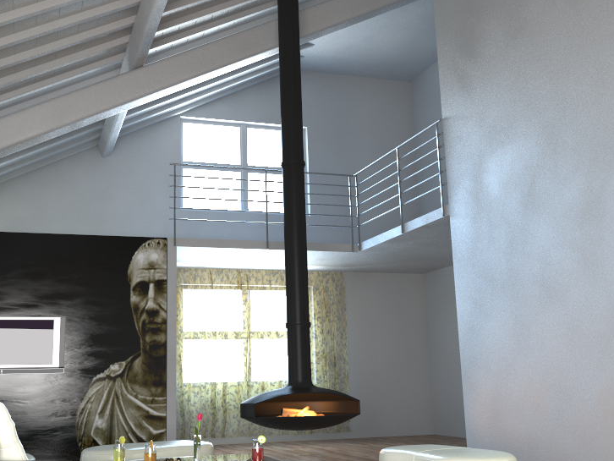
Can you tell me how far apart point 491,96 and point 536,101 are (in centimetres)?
69

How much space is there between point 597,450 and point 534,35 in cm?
349

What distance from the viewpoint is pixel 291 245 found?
7388 millimetres

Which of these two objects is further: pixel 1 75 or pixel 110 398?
pixel 110 398

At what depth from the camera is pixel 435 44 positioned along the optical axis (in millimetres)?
11448

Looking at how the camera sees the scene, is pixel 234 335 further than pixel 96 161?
Yes

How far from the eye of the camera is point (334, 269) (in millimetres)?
11422

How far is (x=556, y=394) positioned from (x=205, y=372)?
32.8 ft

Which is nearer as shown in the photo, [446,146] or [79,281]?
[446,146]

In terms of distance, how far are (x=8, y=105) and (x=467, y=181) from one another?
15.8 feet

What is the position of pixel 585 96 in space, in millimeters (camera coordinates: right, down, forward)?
(2197, -1056, 6055)

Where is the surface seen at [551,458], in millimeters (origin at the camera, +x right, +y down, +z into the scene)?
(1997, 1867, 6266)

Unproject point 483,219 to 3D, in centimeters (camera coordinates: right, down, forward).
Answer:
(169, -11, 731)

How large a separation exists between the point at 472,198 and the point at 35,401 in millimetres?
5221

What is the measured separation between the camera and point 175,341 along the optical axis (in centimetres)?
891

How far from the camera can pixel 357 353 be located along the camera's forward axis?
11.5m

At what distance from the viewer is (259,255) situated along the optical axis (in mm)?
9943

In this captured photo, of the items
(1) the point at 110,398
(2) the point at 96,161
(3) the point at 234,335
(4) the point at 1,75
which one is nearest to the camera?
(4) the point at 1,75

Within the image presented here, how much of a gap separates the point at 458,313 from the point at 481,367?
2.08 feet

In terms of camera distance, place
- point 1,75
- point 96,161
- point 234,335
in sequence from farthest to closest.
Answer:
1. point 234,335
2. point 96,161
3. point 1,75

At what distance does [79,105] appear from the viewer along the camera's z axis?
24.5 feet

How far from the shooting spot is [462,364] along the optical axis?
755cm

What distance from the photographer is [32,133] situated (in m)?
7.24
